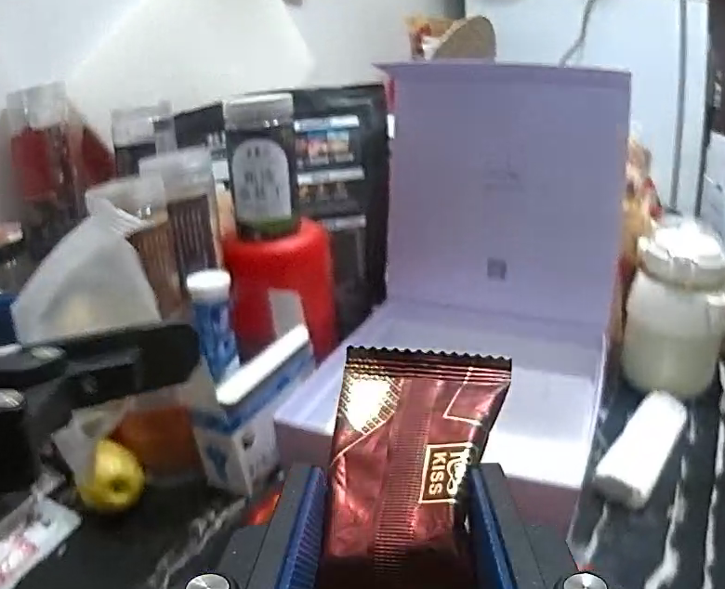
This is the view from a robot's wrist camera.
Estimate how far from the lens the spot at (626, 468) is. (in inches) ~14.6 inches
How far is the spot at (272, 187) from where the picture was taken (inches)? ~17.7 inches
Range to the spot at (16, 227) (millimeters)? ~425 millimeters
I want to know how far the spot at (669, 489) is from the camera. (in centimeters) ~37.2 centimeters
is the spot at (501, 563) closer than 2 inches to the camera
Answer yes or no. No
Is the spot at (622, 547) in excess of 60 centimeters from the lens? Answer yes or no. No
